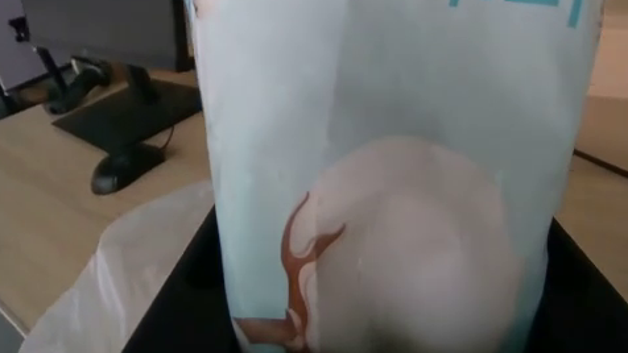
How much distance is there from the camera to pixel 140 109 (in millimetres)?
558

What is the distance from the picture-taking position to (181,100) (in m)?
0.558

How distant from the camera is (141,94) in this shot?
1.908 feet

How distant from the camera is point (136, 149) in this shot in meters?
0.460
